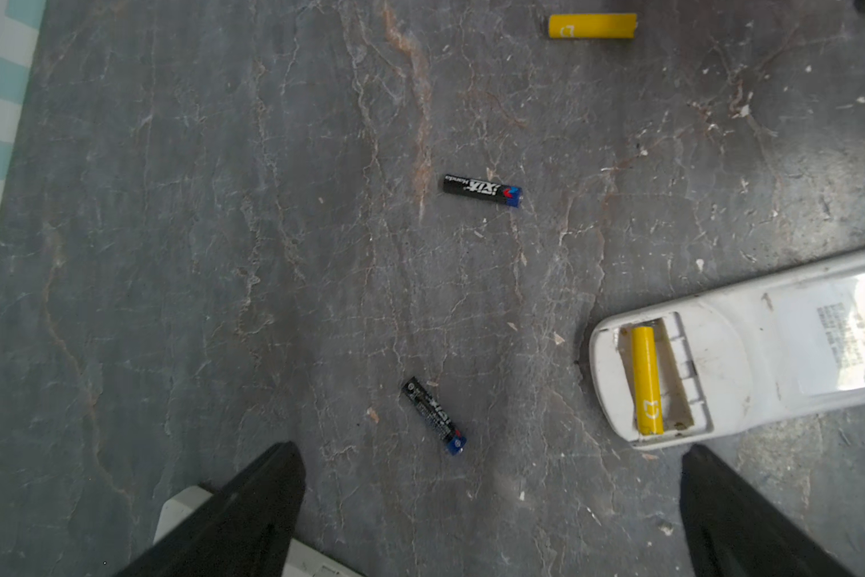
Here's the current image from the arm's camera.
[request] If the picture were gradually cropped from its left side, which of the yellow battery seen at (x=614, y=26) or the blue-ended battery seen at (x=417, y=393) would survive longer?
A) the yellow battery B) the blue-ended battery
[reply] A
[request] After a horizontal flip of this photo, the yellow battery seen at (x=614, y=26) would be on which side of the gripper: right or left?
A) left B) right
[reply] A
